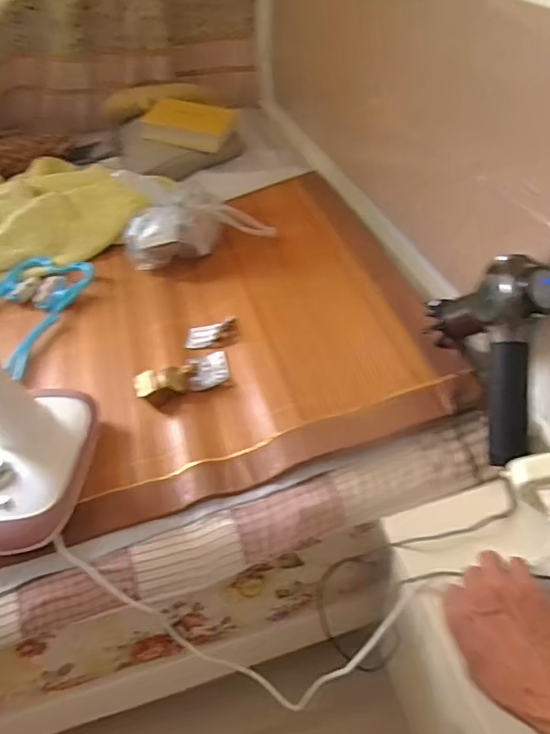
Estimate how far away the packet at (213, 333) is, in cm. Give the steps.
Endpoints: (185, 342), (234, 328)
Physical size ≈ 9.1 cm
Apparent size = sqrt((234 - 185)^2 + (342 - 328)^2) = 51 px
Focal length ≈ 530 px
Distance from the camera = focal length * physical size / apparent size = 530 * 9.1 / 51 = 94.6 cm
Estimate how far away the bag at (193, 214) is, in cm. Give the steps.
Endpoints: (122, 233), (276, 233)
Physical size ≈ 31.1 cm
Apparent size = 276 - 122 = 154 px
Distance from the camera = focal length * physical size / apparent size = 530 * 31.1 / 154 = 107.0 cm
